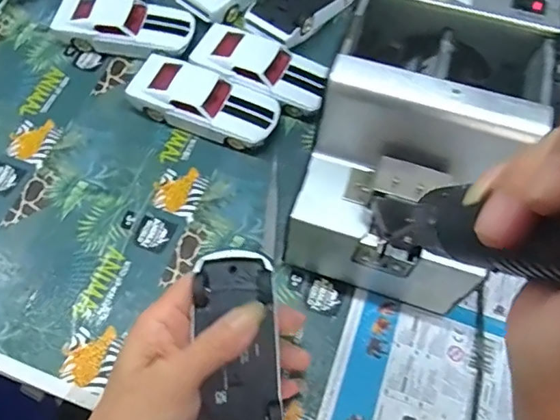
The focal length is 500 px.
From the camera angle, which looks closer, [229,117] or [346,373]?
[346,373]

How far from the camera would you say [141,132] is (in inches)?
17.31

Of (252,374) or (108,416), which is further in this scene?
(252,374)

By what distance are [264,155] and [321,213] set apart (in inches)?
5.16

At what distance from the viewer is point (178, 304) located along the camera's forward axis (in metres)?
0.308

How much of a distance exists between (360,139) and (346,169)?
0.025 meters

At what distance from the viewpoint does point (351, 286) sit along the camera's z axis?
383 mm

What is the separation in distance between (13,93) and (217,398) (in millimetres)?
342

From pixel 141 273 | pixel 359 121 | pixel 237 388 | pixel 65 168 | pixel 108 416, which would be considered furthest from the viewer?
pixel 65 168

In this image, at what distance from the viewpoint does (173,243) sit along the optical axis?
15.52 inches

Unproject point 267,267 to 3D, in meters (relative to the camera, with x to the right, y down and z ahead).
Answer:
(-0.008, 0.036, 0.312)

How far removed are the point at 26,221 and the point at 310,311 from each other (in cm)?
23.9

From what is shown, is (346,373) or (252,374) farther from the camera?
(346,373)

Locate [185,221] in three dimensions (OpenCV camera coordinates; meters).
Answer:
(-0.076, 0.009, 0.403)

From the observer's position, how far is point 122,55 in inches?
18.73

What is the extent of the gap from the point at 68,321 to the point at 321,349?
0.609 ft

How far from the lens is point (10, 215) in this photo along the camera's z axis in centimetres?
39.8

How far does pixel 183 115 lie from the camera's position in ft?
1.388

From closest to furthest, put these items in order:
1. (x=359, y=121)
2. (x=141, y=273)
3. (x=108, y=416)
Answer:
(x=108, y=416) < (x=359, y=121) < (x=141, y=273)

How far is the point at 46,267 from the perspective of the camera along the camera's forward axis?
1.239 ft

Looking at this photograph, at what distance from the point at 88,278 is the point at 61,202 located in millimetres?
74

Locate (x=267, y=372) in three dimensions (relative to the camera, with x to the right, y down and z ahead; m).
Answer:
(-0.008, 0.098, 0.303)

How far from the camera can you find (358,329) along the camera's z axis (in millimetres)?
368
